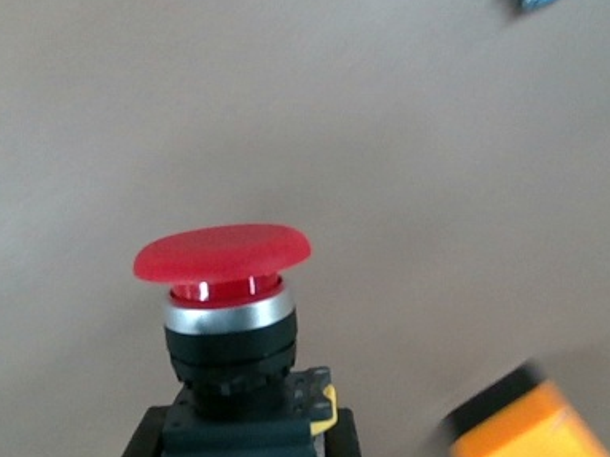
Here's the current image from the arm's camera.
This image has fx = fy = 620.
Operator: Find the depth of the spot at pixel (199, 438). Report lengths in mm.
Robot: Looks like 133 mm.
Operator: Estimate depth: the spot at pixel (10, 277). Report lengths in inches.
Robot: 16.7 in, roughly.
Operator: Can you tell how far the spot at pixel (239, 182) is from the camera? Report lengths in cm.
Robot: I'd say 40.1 cm.
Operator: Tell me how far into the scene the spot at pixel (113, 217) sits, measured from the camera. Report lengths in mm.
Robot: The depth is 410 mm.
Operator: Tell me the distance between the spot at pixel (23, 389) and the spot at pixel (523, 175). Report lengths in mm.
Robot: It's about 382 mm.
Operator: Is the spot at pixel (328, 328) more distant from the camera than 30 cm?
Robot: Yep
